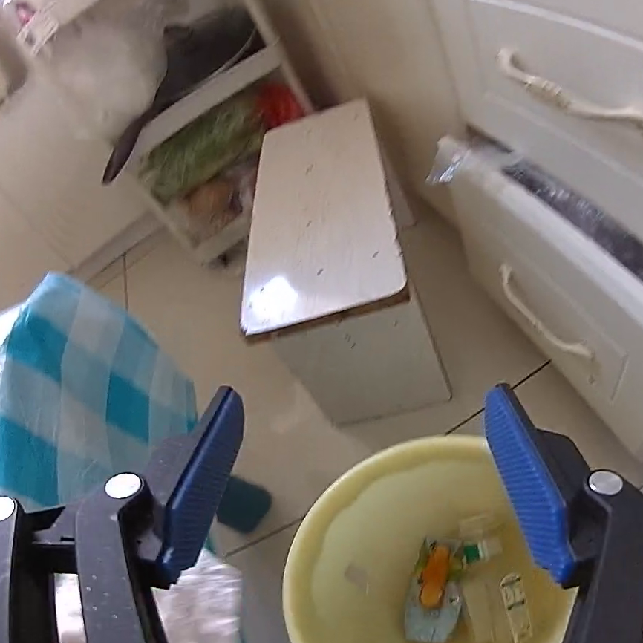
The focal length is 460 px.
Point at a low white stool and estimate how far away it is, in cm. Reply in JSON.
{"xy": [329, 291], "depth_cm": 42.9}
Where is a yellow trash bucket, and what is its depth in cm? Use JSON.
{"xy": [354, 552], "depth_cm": 34.7}
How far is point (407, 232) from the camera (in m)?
0.810
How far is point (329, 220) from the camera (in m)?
0.491
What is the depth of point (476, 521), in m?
0.403
